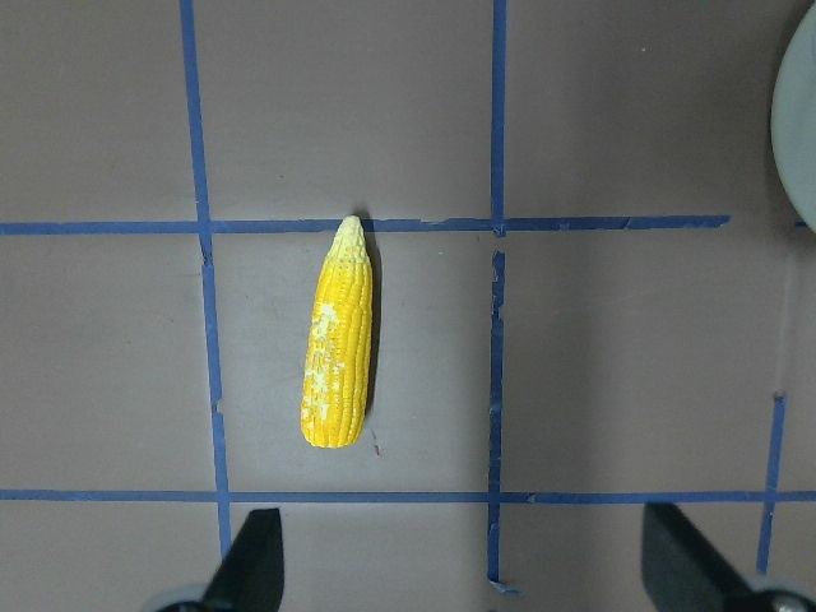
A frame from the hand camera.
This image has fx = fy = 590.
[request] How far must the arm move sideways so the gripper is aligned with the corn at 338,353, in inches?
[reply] About 2.7 in to the left, I think.
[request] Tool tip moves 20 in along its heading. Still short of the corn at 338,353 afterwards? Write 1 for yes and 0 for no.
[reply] 0
